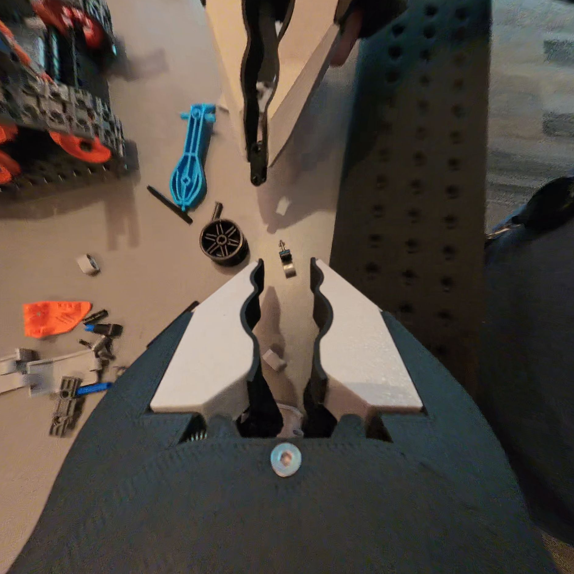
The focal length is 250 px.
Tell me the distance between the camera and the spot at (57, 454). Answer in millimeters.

168 millimetres

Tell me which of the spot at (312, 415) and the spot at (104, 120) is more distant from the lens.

the spot at (104, 120)

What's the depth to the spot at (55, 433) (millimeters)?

164 millimetres

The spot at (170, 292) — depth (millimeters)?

185 millimetres

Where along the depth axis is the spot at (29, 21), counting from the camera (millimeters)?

182 millimetres

